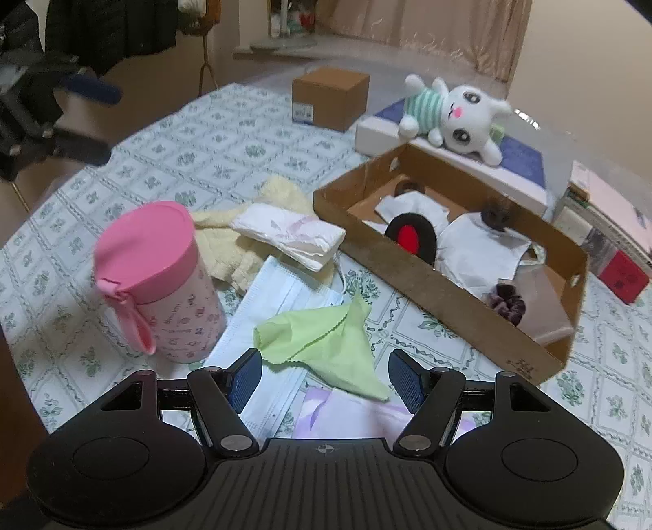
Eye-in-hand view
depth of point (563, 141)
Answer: 74.9 centimetres.
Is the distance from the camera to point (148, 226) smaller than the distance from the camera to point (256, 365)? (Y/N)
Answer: N.
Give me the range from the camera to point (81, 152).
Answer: 12.7 centimetres.
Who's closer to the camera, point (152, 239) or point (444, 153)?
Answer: Point (152, 239).
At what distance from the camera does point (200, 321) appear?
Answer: 25.2 centimetres.
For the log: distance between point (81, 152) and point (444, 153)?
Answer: 48.5 centimetres.
